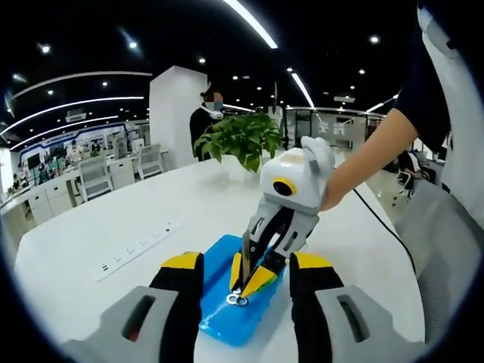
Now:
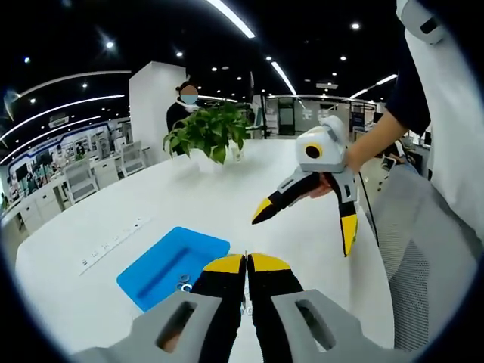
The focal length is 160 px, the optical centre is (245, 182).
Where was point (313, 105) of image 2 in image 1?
[330, 118]
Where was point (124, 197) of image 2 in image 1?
[148, 199]
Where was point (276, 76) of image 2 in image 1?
[295, 88]
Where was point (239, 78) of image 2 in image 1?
[259, 88]
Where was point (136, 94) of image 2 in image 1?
[156, 98]
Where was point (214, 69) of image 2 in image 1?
[235, 77]
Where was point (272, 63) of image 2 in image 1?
[292, 74]
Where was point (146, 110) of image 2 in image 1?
[166, 114]
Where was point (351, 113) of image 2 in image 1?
[367, 127]
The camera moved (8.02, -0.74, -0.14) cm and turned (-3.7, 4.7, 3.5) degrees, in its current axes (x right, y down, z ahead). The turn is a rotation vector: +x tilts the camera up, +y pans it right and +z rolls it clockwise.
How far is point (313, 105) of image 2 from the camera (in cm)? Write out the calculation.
Same point in image 1: (330, 118)
Lens distortion: too large to triangulate
Depth ≈ 480.3 cm
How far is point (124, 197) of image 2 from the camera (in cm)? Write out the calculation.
Same point in image 1: (148, 199)
Lens distortion: too large to triangulate
Depth ≈ 53.4 cm
